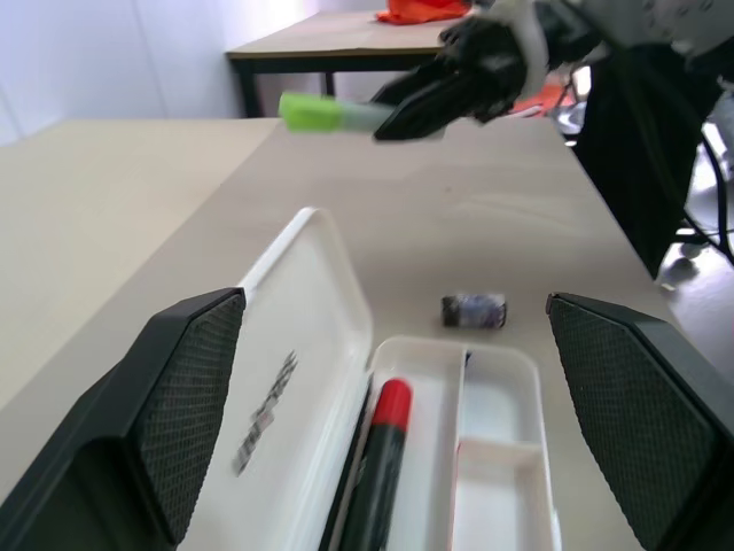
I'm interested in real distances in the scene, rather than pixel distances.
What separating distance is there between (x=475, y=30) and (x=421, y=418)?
0.222 meters

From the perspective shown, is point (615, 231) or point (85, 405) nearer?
point (85, 405)

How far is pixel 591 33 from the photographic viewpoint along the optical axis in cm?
27.2

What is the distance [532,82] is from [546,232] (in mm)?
152

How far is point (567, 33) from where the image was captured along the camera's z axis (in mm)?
269

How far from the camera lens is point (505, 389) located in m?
0.243

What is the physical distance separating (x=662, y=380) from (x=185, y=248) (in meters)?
0.399

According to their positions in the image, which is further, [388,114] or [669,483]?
[388,114]

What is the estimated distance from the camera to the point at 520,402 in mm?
235

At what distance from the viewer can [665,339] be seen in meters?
0.070

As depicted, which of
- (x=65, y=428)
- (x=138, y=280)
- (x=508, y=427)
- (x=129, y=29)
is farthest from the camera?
(x=129, y=29)

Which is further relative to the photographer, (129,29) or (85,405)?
(129,29)

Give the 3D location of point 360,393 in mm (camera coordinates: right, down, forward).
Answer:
(-2, 62, 244)

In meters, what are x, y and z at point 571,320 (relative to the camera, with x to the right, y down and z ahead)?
(0.042, 0.009, 0.091)

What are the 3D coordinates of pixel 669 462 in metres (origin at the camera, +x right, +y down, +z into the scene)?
(0.043, 0.026, 0.063)

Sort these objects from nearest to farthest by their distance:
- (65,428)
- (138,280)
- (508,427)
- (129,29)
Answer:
(65,428) < (508,427) < (138,280) < (129,29)

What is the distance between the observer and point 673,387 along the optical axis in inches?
2.47

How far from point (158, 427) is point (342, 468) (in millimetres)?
158

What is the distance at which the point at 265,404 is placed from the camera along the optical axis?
0.538 ft

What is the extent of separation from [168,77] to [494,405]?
36.85 inches

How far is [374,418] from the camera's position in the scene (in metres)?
0.226

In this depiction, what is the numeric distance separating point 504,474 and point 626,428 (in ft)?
0.477

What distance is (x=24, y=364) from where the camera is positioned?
28.5cm
